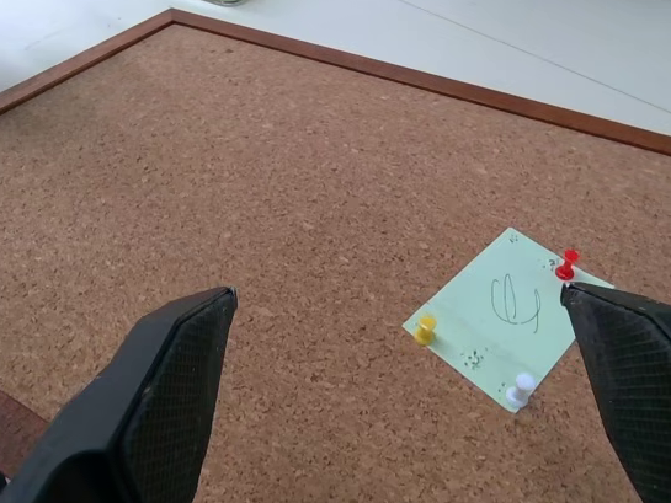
Question: Does the corkboard seen at (310,209) appear closer to the camera than the yellow pin seen at (424,327) in this picture?
A. Yes
B. No
Answer: B.

Question: Find the depth of the spot at pixel (616,212).
A. 0.124m
B. 0.225m
Answer: B.

Question: Find how much deeper the spot at pixel (597,89) is than the green note seen at (507,317) in this image.
A. 0.142m
B. 0.085m
C. 0.051m
Answer: A.

Question: please estimate depth for the spot at pixel (594,119)
A. 0.154m
B. 0.274m
Answer: B.

